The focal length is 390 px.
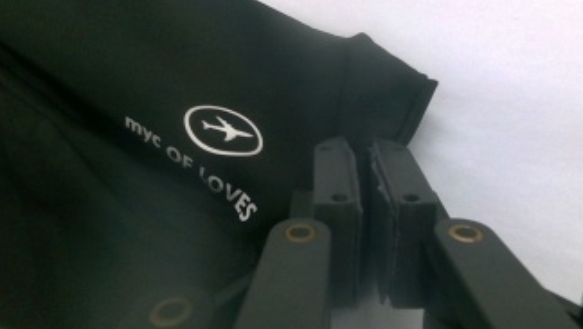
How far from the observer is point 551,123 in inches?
4.78

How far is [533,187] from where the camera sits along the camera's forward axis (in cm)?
11.1

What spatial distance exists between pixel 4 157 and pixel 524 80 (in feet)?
0.545

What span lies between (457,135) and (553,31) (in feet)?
0.219

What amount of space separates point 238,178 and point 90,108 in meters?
0.059

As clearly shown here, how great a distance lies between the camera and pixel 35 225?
103 mm

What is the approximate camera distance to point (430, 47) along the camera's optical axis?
0.143 metres

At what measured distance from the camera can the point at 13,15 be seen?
159 mm

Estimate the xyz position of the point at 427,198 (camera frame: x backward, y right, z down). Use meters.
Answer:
(-0.072, 0.026, 0.006)

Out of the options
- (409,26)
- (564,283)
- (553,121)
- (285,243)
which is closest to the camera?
(285,243)

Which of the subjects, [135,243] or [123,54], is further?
[123,54]

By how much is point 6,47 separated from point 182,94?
8.4 cm

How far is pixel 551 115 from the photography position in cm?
12.3

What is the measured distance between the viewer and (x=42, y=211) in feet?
0.343

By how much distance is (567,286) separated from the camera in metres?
0.097

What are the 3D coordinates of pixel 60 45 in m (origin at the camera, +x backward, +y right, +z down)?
(-0.142, -0.081, -0.042)

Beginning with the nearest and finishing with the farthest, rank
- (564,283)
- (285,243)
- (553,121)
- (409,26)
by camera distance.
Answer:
(285,243) < (564,283) < (553,121) < (409,26)

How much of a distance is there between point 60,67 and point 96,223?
66 millimetres

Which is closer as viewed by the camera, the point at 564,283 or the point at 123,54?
the point at 564,283

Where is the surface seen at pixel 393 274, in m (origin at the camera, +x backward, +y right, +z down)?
(-0.075, 0.020, 0.021)

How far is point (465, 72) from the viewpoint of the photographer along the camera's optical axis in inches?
5.32

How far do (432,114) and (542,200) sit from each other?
4.1 cm

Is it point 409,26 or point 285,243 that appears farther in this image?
point 409,26
